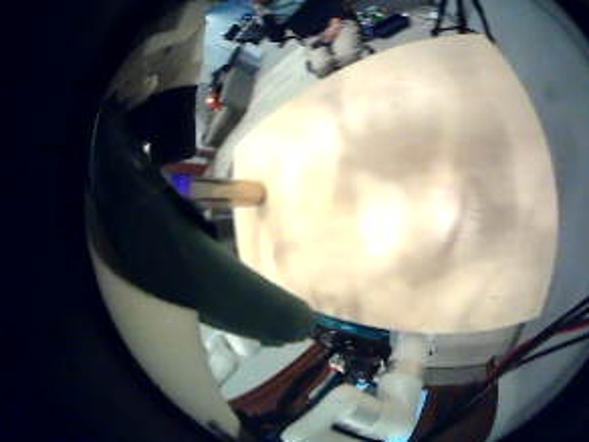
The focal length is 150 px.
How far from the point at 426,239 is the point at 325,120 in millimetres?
425

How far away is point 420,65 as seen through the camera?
0.155 metres

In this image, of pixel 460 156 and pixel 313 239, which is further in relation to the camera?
pixel 313 239

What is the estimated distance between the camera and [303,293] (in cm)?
53.1

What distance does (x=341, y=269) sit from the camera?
393mm

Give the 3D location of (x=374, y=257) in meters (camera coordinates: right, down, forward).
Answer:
(0.178, 0.091, 0.319)

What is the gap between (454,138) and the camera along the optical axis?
0.485 ft

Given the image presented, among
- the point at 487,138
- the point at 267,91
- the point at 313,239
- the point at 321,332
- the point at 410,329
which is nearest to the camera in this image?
the point at 487,138

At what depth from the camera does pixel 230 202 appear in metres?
0.563

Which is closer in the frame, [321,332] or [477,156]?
[477,156]

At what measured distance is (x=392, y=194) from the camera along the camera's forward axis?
0.270 m

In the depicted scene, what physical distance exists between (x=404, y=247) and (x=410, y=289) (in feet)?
0.341

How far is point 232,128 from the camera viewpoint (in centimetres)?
294.5

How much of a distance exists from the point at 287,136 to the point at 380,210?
43.4 centimetres

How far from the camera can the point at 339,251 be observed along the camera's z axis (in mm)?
391

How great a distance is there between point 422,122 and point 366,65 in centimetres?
27.3

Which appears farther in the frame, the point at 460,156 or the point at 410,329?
the point at 410,329

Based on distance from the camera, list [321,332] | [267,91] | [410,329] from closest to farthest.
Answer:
[410,329] → [321,332] → [267,91]

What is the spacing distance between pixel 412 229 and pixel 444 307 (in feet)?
0.673

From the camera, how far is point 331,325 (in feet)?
1.721

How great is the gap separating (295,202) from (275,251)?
228mm

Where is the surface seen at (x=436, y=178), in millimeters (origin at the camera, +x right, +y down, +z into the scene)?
(265, -77, 193)

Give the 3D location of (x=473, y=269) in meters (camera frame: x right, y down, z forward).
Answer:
(0.323, 0.119, 0.151)
